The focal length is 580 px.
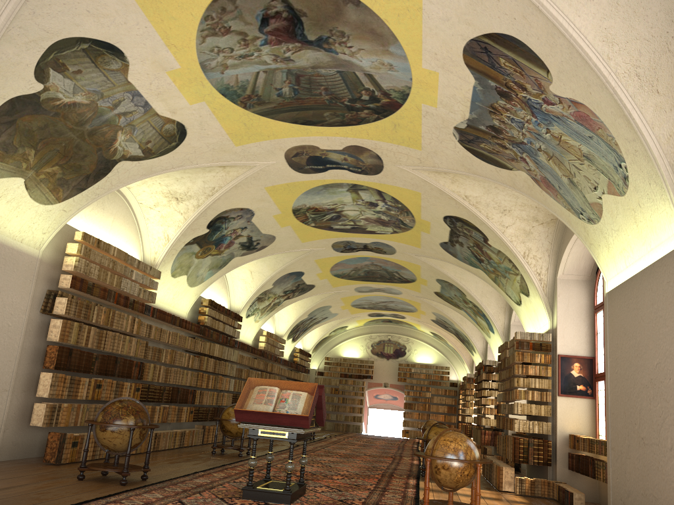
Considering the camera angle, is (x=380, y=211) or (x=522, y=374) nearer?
(x=522, y=374)

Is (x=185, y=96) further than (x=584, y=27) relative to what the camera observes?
Yes

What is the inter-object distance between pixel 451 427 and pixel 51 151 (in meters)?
32.4

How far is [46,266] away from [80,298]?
1.14 meters

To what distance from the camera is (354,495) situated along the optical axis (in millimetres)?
10961

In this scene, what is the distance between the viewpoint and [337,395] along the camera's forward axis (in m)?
40.1

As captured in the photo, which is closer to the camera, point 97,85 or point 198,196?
point 97,85

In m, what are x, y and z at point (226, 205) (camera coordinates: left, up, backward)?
(3.08, 1.63, -16.19)

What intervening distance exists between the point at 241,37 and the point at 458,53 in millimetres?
3596

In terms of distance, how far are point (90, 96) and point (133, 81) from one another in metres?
0.79

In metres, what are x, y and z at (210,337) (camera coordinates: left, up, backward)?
(4.43, -2.57, -20.38)

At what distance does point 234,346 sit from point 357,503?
540 inches

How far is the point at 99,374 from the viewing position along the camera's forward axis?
1343 centimetres

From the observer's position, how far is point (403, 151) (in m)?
13.1

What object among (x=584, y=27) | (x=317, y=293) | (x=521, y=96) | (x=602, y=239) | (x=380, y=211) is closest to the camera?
(x=584, y=27)

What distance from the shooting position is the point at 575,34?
7141 mm

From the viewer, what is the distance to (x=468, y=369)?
37.9 meters

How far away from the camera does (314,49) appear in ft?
32.7

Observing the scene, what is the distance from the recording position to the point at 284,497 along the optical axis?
935 cm

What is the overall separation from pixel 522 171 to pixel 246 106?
18.4 feet

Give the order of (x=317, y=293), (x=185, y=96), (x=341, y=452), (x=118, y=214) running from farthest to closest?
(x=317, y=293) → (x=341, y=452) → (x=118, y=214) → (x=185, y=96)

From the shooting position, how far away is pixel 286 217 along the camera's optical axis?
18.3 meters

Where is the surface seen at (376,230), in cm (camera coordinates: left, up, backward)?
(-132, 114, -1966)
